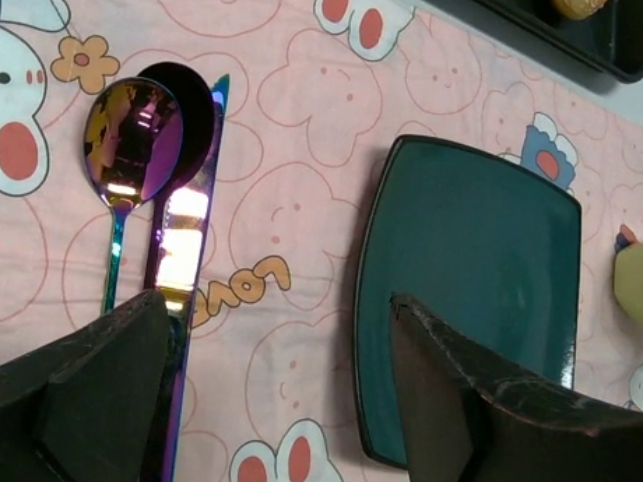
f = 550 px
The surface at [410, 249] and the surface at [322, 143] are 73 mm apart.
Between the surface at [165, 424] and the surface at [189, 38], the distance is 174 mm.
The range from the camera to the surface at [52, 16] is 219 mm.
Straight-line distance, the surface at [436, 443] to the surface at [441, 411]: 8 mm.
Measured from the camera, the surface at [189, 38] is 251 mm away.
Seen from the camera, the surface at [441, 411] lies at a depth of 96 mm.
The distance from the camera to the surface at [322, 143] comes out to 288 mm.
